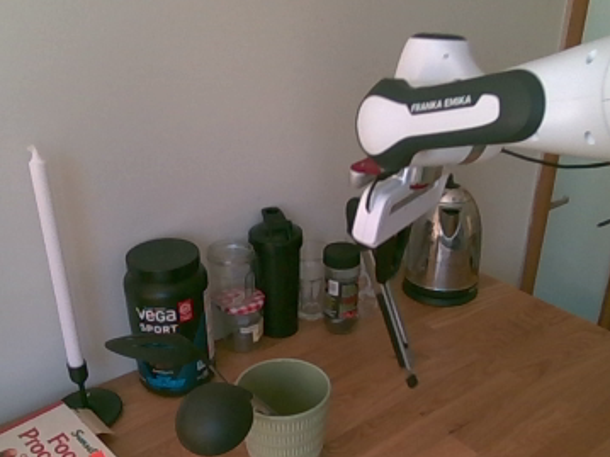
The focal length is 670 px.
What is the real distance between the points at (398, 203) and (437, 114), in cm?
23.6
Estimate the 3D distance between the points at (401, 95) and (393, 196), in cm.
17.7
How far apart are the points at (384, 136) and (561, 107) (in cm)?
20.1
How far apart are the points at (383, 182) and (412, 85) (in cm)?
14.5
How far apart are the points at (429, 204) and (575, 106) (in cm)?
41.7
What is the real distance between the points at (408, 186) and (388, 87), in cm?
18.6
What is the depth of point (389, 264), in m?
0.961
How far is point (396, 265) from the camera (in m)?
0.988
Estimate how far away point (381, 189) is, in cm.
84.9
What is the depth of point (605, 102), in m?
0.521
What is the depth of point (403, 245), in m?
0.973
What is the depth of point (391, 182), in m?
0.865
